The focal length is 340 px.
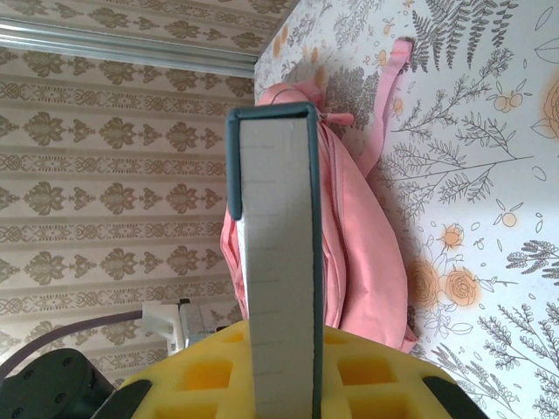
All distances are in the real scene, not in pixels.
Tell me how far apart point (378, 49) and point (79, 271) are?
0.691 m

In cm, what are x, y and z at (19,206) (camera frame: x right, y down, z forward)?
(-51.8, -0.6, 66.5)

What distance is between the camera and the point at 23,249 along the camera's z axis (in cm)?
66.5

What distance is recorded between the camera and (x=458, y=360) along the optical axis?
258 millimetres

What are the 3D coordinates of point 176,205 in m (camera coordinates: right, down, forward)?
(-0.237, -0.008, 0.769)

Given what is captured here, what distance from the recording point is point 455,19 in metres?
0.256

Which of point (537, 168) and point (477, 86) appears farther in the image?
point (477, 86)

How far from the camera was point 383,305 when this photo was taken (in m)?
0.283

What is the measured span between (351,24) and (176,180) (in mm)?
516

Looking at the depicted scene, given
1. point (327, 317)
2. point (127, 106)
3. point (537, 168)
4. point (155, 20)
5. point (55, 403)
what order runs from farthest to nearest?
1. point (127, 106)
2. point (155, 20)
3. point (327, 317)
4. point (55, 403)
5. point (537, 168)

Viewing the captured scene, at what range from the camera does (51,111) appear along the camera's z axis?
685 millimetres

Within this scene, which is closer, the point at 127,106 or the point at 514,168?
the point at 514,168

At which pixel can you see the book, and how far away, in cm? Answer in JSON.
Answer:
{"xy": [276, 262], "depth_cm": 5.1}

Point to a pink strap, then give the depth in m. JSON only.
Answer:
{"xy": [383, 92], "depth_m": 0.327}

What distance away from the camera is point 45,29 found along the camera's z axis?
2.158ft

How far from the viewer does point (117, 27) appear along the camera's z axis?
0.670 m

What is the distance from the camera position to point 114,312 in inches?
28.41

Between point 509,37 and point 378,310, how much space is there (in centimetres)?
21.6

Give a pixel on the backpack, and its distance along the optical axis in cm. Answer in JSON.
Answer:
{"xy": [362, 236], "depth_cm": 29.8}
